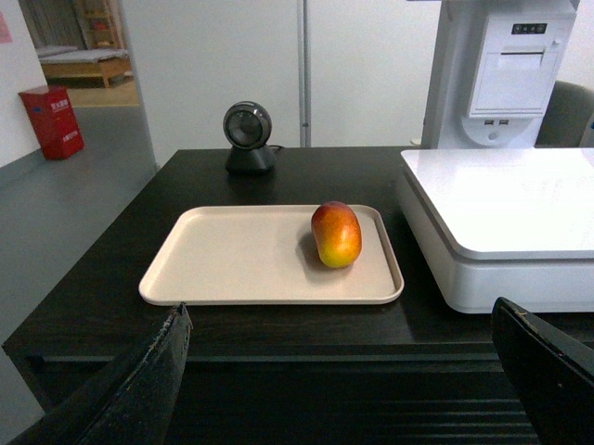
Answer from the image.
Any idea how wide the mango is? approximately 0.058 m
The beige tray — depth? approximately 0.478 m
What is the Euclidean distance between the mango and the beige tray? approximately 0.130 m
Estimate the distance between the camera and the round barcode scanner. approximately 0.717 m
